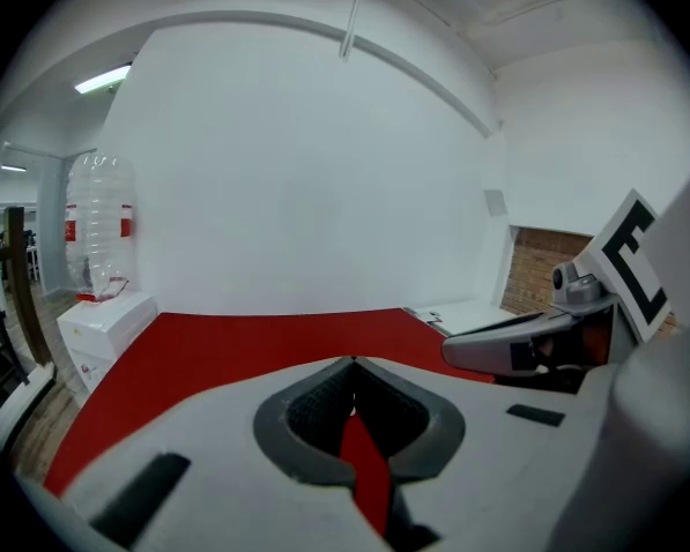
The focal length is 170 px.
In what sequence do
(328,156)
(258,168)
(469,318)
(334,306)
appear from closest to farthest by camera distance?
(258,168) → (328,156) → (334,306) → (469,318)

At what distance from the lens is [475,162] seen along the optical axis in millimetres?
957

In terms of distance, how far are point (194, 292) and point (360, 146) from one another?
0.887 metres

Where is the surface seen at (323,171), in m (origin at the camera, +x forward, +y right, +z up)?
(0.618, -0.088, 0.409)

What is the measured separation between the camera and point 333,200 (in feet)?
2.184

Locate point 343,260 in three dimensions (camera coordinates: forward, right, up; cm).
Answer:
(74.9, -0.5, 6.8)

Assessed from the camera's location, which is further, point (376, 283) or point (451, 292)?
point (451, 292)

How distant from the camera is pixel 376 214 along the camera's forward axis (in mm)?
756

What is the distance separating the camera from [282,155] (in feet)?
1.788

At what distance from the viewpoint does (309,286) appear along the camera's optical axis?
2.348 feet

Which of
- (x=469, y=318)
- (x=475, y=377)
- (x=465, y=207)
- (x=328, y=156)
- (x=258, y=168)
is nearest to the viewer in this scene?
(x=475, y=377)

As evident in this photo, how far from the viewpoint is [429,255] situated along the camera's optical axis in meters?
0.949

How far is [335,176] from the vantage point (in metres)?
0.642

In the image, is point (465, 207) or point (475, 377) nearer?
point (475, 377)

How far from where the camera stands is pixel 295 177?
58.5cm

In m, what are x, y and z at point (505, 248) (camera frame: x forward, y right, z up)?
(1.110, 1.319, 0.221)

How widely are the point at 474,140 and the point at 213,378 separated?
1.903m

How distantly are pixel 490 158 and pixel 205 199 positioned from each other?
1.854 meters

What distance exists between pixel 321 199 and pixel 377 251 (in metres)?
0.344

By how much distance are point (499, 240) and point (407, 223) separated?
96.8 centimetres

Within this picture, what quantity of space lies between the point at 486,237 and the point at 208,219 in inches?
70.56

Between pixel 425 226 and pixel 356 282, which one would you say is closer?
pixel 356 282

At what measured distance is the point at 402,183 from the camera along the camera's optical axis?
0.770 m
